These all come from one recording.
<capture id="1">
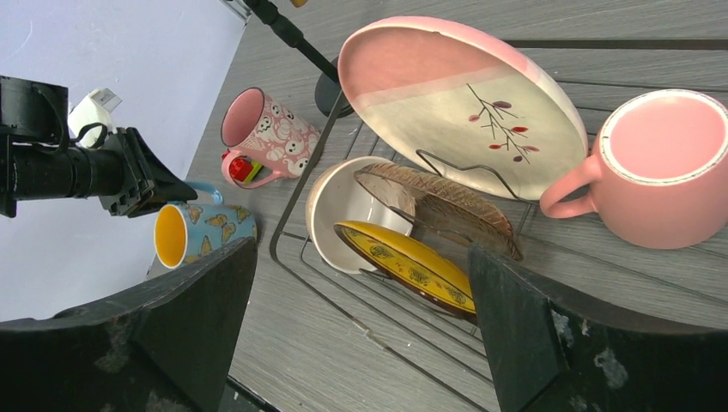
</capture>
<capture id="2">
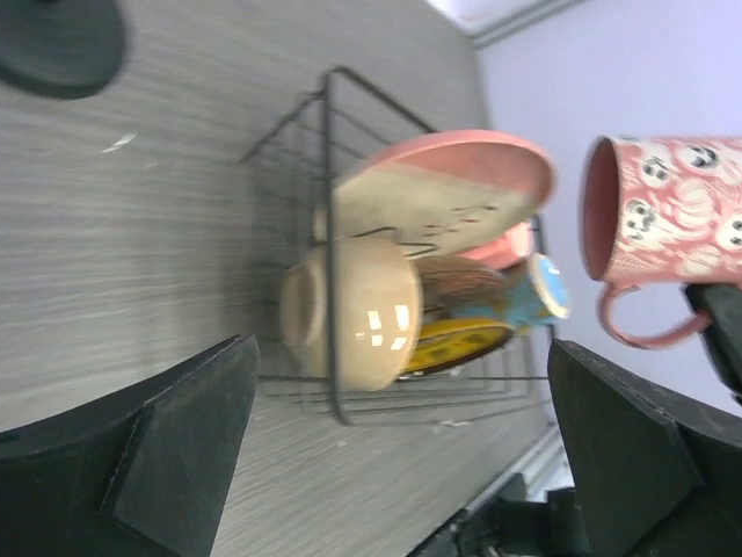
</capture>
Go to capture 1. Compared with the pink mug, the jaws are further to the left in the image.
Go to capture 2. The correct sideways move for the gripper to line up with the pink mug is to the right.
